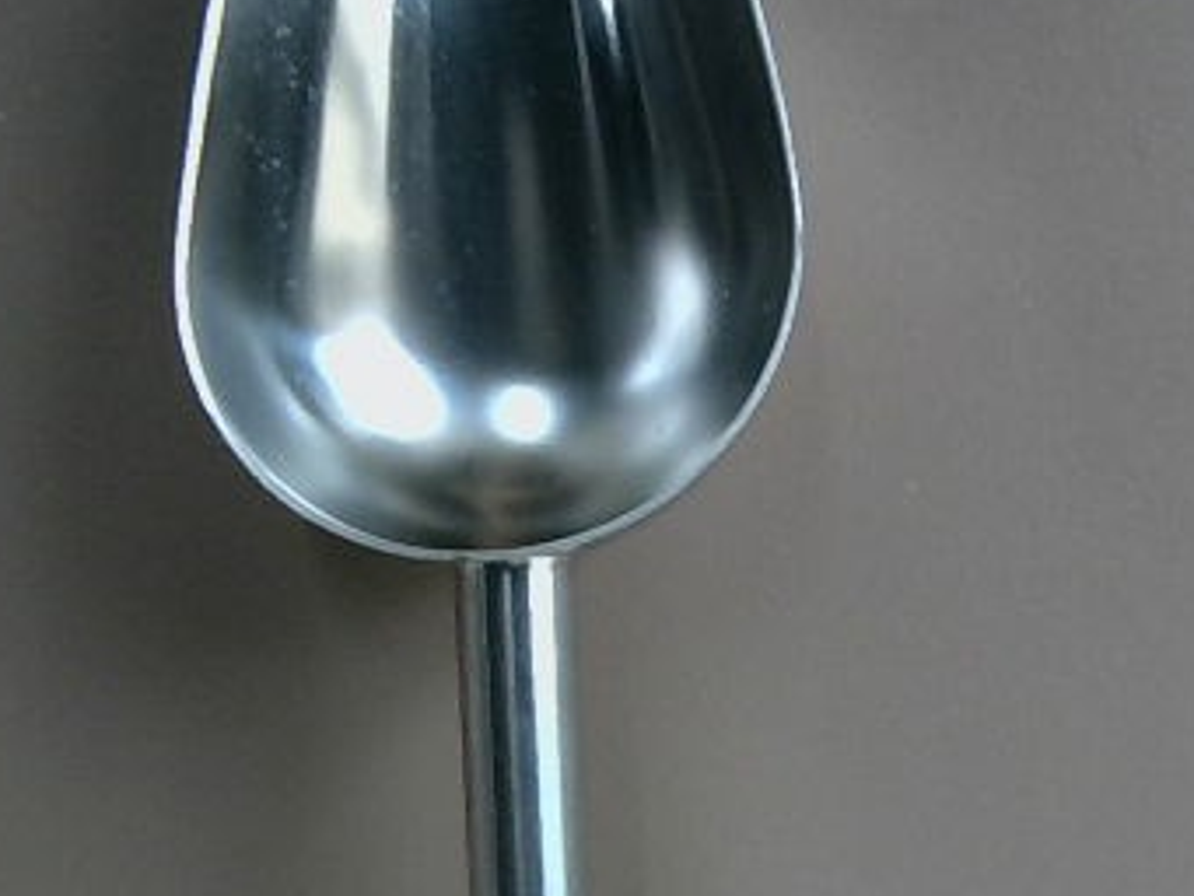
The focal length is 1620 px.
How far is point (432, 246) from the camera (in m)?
0.27
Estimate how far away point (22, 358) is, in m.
0.29
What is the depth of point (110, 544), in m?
0.30
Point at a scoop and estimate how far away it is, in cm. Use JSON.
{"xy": [491, 225], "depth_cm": 26.6}
